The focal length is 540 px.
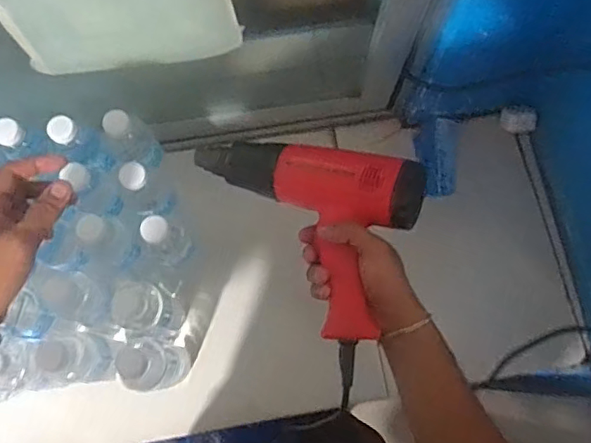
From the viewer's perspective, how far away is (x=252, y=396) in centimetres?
78.3

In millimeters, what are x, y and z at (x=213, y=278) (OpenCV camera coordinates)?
(-124, 86, 813)

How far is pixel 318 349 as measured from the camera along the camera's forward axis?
0.782 m

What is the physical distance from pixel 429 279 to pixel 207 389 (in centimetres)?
38.4

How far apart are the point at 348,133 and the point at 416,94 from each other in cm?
12.7

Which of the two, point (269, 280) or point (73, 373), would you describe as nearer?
point (73, 373)

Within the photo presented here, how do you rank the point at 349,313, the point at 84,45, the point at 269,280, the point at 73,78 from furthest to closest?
the point at 269,280, the point at 73,78, the point at 84,45, the point at 349,313

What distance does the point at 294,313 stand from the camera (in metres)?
0.801

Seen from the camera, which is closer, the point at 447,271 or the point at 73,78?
the point at 73,78

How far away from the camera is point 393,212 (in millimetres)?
535

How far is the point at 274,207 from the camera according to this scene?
81.5 cm

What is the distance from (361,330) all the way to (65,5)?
17.24 inches

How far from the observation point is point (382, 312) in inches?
20.91

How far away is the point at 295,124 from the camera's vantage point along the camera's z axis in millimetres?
854

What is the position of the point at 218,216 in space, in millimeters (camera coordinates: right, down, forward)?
(-117, -8, 817)

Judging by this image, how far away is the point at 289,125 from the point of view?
0.854 m

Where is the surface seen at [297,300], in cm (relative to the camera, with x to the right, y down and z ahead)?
(0.3, 11.8, 80.3)

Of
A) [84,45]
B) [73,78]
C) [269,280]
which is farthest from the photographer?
[269,280]

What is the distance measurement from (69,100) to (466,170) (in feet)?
1.957

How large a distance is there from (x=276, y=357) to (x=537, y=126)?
552 millimetres

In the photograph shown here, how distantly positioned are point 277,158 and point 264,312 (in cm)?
29.6

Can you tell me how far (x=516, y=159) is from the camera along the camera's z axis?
863 mm
